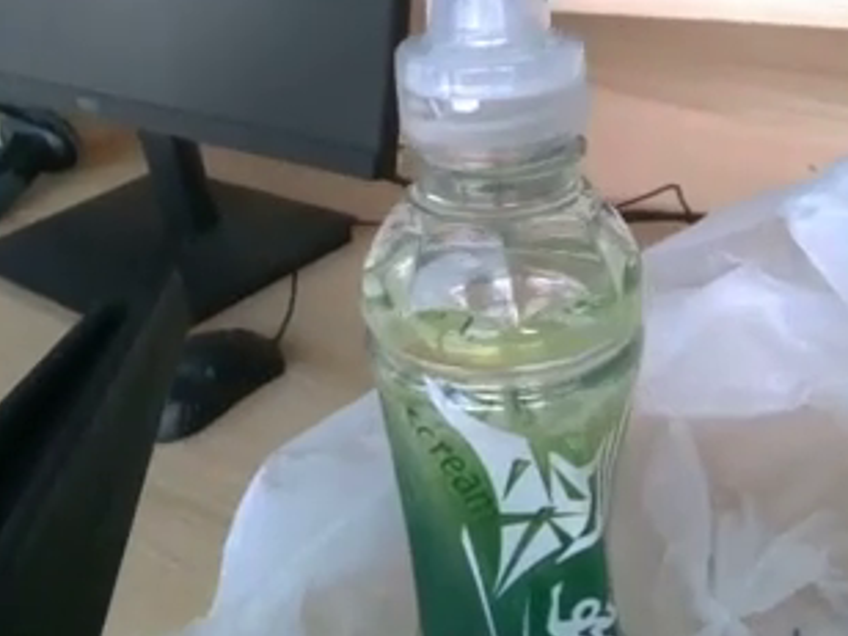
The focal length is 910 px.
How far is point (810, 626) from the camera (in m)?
0.311
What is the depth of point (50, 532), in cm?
8.1
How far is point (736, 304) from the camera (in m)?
0.335
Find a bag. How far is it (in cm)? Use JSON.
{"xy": [810, 518], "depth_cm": 34.0}
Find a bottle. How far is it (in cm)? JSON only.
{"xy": [502, 384], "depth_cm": 18.3}
